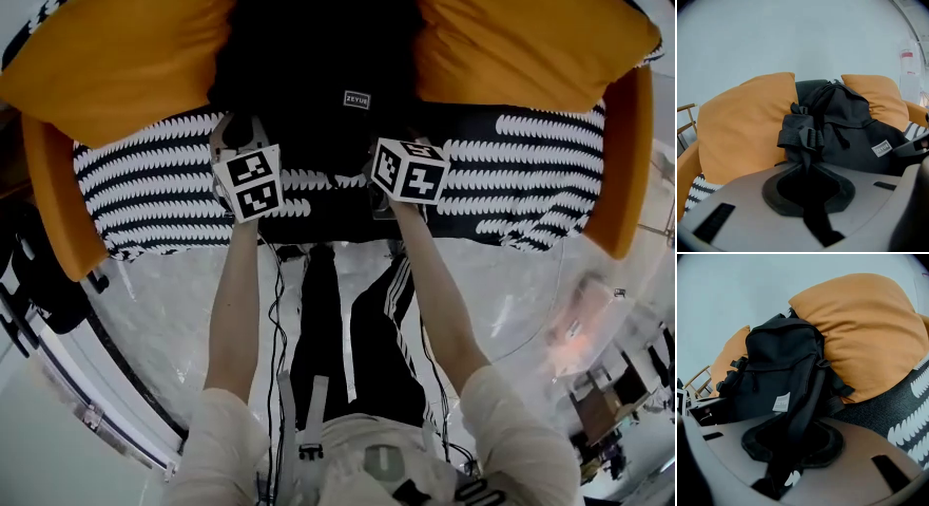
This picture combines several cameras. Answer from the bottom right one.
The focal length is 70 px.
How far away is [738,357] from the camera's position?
249mm

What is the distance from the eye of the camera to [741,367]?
0.175 meters

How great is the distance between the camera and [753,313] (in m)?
0.257

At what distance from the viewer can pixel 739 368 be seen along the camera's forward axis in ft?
0.563
